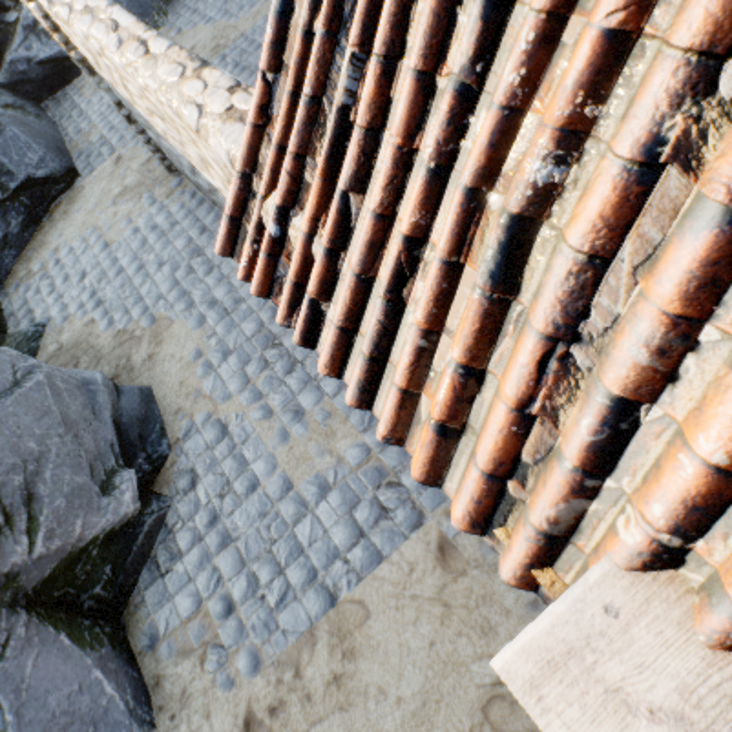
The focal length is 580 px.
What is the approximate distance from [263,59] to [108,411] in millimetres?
4656

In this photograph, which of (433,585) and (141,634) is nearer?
(433,585)

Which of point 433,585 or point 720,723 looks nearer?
point 720,723

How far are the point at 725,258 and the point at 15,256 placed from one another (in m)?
9.93

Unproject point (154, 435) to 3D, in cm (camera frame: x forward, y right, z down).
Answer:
(610, -229, 73)

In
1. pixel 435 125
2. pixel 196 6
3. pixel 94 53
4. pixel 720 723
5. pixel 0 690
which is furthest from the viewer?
pixel 196 6

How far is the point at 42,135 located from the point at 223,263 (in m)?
5.34

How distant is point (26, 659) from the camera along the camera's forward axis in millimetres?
4280

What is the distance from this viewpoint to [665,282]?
131 cm

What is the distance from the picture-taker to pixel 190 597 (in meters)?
5.27

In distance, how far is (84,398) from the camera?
574 centimetres

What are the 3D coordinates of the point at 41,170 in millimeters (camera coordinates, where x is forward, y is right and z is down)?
(8771, -5387, -3234)

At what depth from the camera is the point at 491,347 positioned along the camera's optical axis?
66.8 inches

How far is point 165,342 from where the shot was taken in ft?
22.3

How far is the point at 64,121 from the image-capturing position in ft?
34.1

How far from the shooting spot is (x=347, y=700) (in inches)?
179

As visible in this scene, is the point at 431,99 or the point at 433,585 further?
the point at 433,585

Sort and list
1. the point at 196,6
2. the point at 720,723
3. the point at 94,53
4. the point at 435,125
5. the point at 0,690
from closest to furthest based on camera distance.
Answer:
the point at 720,723
the point at 435,125
the point at 0,690
the point at 94,53
the point at 196,6

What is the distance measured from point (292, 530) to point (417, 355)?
3772 mm

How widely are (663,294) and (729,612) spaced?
2.17ft

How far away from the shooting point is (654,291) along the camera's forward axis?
134cm

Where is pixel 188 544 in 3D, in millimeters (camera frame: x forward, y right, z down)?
(5506, -1693, 1663)

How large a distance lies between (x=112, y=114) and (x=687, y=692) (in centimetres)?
1131
